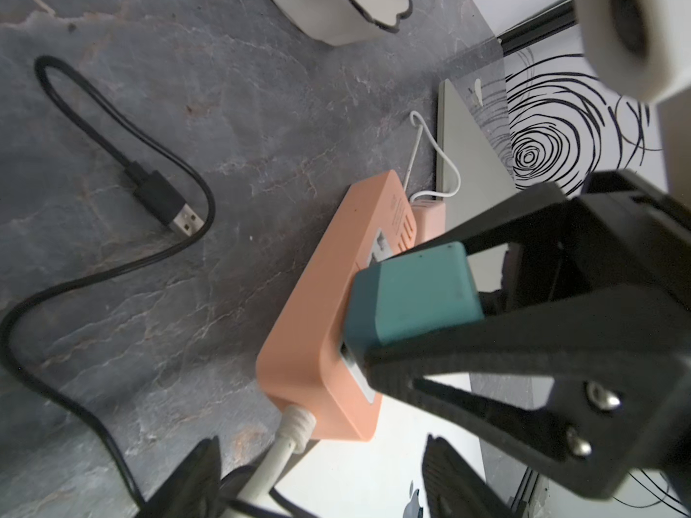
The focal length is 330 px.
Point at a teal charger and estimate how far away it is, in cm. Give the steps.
Location: (413, 294)
Endpoints: (344, 322), (471, 274)
Apparent size = √((471 - 344)² + (322 - 274)²) = 136 px
Physical size ≈ 4.6 cm
Distance = focal length × physical size / apparent size = 330 × 4.6 / 136 = 11.2 cm
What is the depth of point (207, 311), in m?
0.148
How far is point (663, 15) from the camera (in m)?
0.061
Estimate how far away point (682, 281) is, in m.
0.080
